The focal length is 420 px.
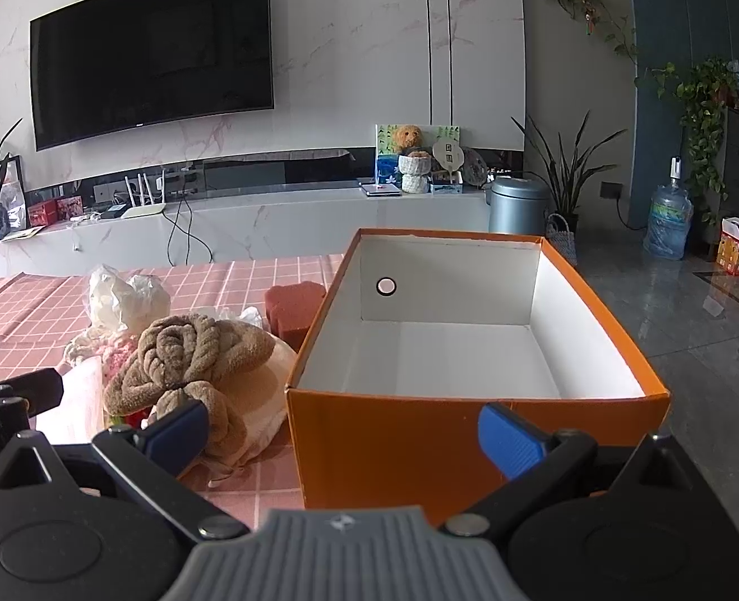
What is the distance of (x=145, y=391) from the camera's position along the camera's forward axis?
269 mm

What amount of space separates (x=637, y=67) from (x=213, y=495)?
8.514 ft

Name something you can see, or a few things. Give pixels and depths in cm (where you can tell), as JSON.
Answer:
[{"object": "water bottle", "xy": [666, 221]}, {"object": "empty orange box", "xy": [465, 432], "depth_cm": 20.5}, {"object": "plush", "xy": [190, 359], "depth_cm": 29.4}]

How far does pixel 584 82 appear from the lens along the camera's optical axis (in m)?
1.758

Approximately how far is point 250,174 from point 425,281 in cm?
152.9

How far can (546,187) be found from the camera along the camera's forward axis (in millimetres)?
1532

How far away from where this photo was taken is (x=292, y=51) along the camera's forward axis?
1566mm

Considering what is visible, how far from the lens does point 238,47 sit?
1.445m

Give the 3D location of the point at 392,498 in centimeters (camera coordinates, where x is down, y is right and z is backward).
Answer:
(11.7, 1.5, -23.2)

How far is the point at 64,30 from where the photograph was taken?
1.233m

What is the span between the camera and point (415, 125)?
177.8 cm

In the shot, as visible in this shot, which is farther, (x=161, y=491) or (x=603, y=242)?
(x=603, y=242)

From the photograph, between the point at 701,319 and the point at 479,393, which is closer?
the point at 479,393

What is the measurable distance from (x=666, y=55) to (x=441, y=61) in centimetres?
146.7

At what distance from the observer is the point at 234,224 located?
5.293 ft

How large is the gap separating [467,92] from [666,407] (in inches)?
73.48

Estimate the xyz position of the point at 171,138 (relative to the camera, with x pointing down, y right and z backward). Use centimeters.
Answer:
(-73.5, -88.5, -165.3)

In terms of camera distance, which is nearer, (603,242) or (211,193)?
(211,193)
